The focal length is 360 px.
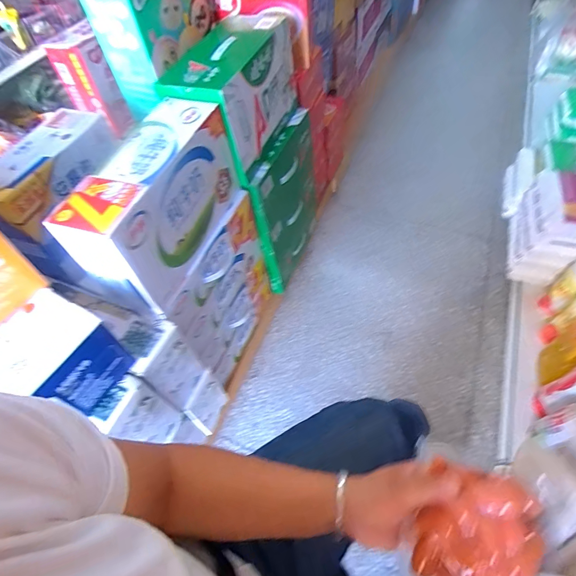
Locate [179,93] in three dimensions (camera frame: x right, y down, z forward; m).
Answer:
(-0.211, -0.378, 0.705)

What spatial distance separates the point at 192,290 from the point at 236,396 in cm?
48.1

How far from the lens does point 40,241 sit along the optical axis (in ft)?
2.175

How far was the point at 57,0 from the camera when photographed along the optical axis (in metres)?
1.594

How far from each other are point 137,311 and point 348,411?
426 millimetres

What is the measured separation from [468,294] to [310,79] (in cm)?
85.5

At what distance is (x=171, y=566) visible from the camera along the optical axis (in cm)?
23.5

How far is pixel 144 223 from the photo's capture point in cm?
55.8

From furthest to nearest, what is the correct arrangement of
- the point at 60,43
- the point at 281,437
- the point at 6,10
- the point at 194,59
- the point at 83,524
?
the point at 6,10 > the point at 60,43 > the point at 194,59 > the point at 281,437 > the point at 83,524

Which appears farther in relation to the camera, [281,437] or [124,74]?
[124,74]

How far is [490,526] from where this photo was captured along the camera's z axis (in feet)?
0.922

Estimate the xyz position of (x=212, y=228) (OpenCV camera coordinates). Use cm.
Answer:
(-15.5, -12.3, 74.4)

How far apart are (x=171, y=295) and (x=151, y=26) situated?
552 millimetres

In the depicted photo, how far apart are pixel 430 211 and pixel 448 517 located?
4.660ft

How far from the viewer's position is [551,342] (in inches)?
37.32

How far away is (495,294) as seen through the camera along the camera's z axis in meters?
1.231

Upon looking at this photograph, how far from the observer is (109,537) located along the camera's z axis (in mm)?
212

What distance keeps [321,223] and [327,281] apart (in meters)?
0.294

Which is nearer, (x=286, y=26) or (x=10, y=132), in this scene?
(x=286, y=26)

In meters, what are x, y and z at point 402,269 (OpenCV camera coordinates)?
(0.418, -0.069, 1.317)

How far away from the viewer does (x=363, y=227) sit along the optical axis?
4.802 ft

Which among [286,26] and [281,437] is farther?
[286,26]

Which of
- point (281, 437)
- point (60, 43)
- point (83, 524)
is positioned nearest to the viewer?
point (83, 524)
